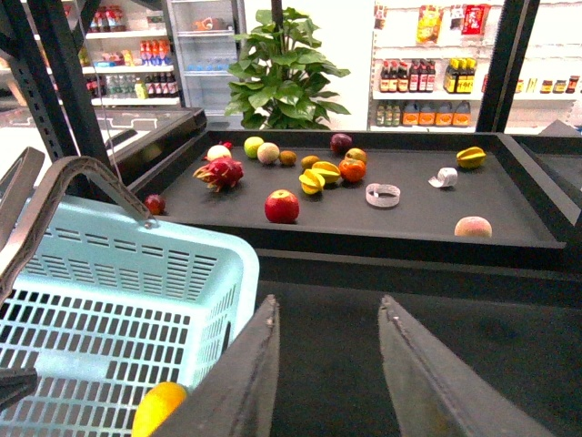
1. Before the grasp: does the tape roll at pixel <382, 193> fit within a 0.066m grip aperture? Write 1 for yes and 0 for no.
0
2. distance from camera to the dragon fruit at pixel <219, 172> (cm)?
Approximately 114.1cm.
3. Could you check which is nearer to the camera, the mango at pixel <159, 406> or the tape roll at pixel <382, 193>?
The mango.
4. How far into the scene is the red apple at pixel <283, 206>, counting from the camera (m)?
Approximately 0.967m.
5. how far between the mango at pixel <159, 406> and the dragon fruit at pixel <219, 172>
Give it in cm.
Approximately 81.0cm.
